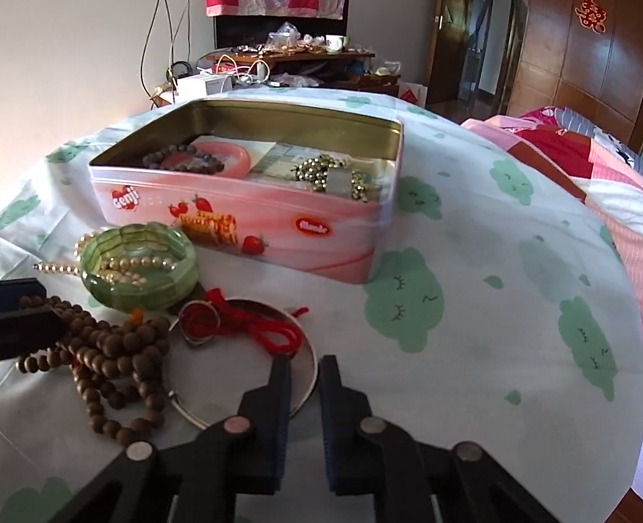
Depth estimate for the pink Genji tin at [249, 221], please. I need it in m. 0.155
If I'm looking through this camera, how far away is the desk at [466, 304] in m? 0.153
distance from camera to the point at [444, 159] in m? 0.285
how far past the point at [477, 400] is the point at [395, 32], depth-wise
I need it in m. 1.930
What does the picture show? A black gripper reaches toward jewellery on a cloth-covered table, with a pink tin of bracelets and a bedroom behind.
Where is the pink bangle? In the open rectangular tin
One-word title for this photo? Jewellery
